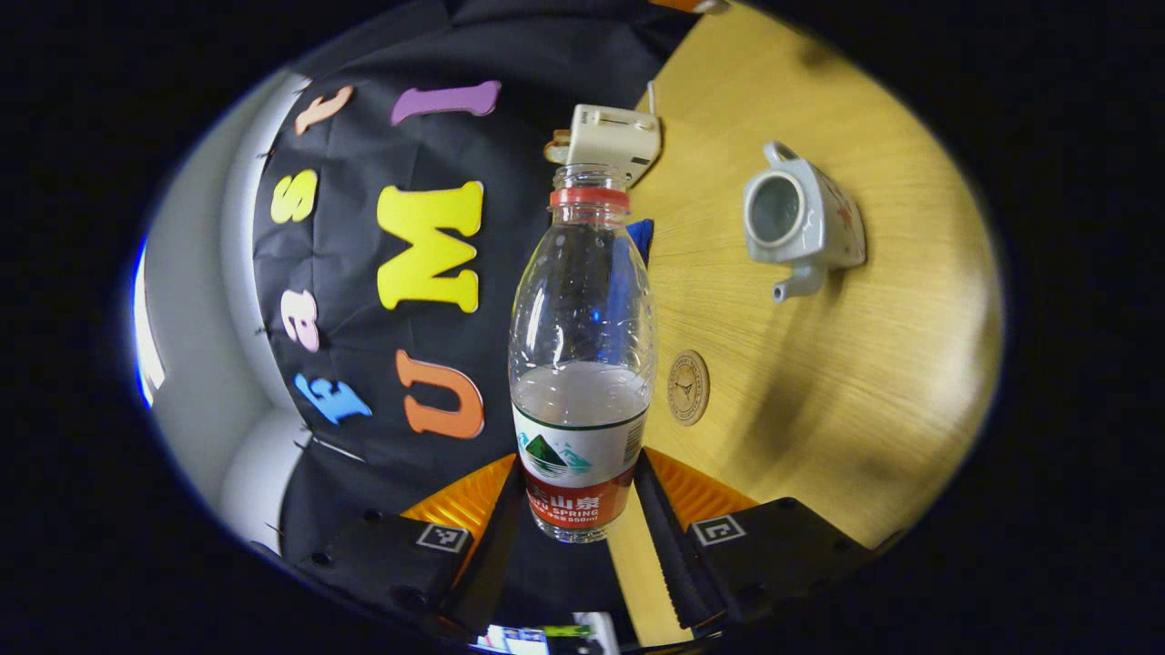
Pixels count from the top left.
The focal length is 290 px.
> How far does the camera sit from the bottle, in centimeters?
9.6
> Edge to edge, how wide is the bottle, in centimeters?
5.3
